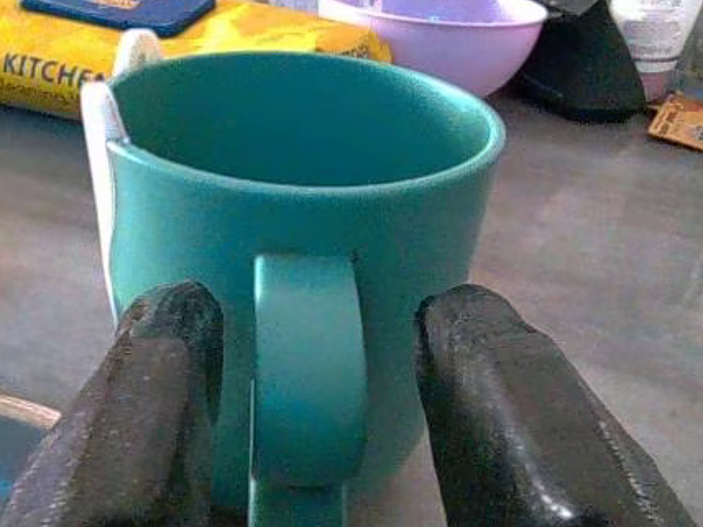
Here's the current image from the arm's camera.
Input: Report the depth value at the spot at pixel <621, 256>.
Output: The spot at pixel <621, 256> sits about 0.285 metres away.
Input: the spot at pixel <692, 271> or the spot at pixel <148, 312> nearer to camera
Output: The spot at pixel <148, 312> is closer to the camera.
Input: The spot at pixel <560, 375> vs the spot at pixel <23, 63>: is the first one nearer the camera? Answer yes or no.
Output: Yes
